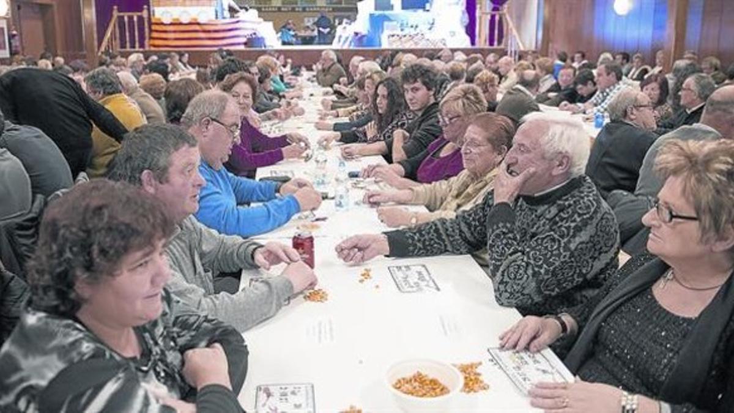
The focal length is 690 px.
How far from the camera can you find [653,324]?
1689 millimetres

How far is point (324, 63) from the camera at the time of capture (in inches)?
404

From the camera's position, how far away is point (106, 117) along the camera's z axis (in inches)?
173

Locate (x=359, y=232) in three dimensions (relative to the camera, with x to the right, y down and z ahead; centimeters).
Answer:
(-3, 10, 277)

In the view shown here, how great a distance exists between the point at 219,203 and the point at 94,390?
1604 millimetres

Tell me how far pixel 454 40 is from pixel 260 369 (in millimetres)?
13829

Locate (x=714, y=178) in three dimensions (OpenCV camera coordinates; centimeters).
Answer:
(80, -6, 159)

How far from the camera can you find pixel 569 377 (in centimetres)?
159

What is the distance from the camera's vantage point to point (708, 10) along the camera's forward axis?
33.1 feet

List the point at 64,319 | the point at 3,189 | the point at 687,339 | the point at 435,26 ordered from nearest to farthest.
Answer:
1. the point at 64,319
2. the point at 687,339
3. the point at 3,189
4. the point at 435,26

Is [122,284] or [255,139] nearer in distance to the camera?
[122,284]

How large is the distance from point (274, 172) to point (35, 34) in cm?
1162

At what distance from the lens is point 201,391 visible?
4.42 ft

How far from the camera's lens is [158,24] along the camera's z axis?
14.3 metres

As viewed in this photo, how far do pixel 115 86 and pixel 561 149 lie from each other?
3736mm

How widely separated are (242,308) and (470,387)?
0.64m

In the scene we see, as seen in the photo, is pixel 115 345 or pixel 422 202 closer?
pixel 115 345

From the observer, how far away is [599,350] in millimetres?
1839

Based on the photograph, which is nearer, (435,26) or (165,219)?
(165,219)

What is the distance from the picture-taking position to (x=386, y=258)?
245 cm

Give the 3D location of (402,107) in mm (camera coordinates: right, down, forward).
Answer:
(256, -709, 4957)

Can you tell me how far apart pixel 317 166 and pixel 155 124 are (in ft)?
6.80

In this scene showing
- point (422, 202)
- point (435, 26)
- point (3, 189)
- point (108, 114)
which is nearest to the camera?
point (3, 189)
